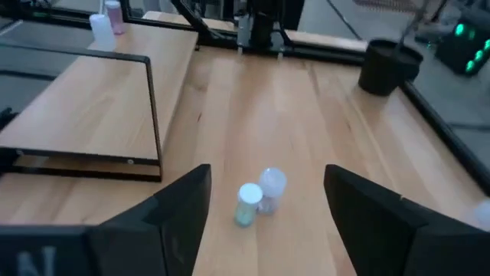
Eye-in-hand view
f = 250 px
- where's the white-capped bottle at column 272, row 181 relative to the fingertips? xyz in millimeters, axes x right, y down, z forward
= (22, 33, 182)
